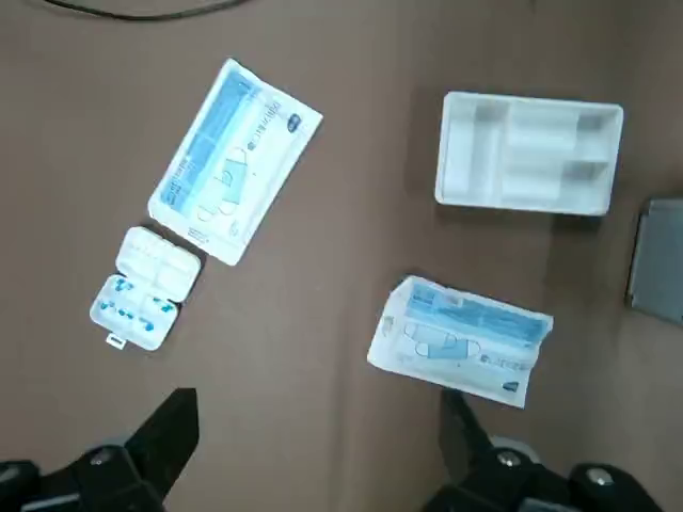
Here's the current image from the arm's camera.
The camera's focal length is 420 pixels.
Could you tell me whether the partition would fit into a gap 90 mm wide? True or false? false
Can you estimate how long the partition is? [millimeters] 238 mm
